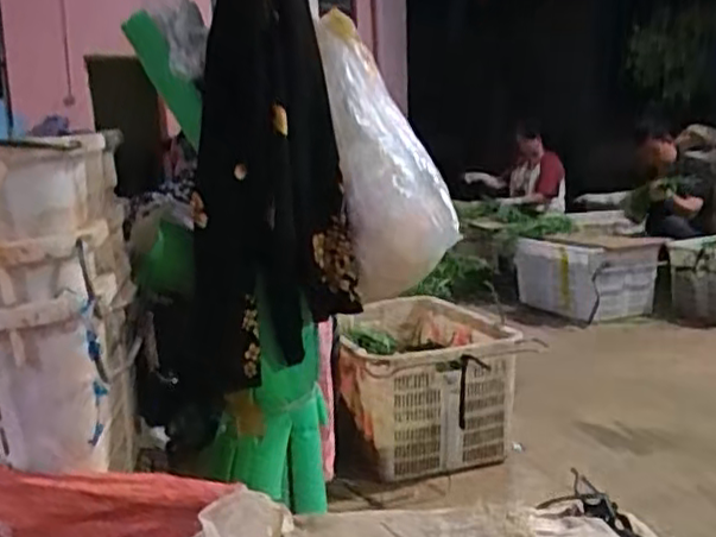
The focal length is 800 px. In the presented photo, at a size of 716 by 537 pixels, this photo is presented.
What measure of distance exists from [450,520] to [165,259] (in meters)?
0.588

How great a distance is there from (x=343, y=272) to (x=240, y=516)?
44.2 centimetres

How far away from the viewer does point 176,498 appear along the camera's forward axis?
0.998 m

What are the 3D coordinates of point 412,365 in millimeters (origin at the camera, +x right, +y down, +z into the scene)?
(152, 269, 2214)

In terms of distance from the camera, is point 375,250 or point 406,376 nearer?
point 375,250

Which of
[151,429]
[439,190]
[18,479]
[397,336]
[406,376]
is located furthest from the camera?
[397,336]

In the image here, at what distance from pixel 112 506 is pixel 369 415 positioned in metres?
1.234

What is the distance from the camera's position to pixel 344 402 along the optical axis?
2251mm

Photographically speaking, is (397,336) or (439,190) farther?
(397,336)

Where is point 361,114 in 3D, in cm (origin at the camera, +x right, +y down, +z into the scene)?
(0.6, -23.4, 122.3)

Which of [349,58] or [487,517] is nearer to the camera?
[487,517]

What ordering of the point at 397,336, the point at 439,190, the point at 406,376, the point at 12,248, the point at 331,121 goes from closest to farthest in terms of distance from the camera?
the point at 12,248, the point at 331,121, the point at 439,190, the point at 406,376, the point at 397,336

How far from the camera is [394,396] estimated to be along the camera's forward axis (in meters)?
2.183

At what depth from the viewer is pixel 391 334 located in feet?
9.724

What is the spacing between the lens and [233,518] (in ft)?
3.046

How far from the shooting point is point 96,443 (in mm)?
958

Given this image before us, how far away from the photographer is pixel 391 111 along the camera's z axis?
1.208 metres

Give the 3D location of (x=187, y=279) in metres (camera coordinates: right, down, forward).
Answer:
(-0.267, 0.018, 1.254)

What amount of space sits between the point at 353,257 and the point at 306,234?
84 millimetres

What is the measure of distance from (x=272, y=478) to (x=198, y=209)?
1.624 feet

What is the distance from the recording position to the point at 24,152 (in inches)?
33.88

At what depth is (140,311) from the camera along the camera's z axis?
4.127 ft

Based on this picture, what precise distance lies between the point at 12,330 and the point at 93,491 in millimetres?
229
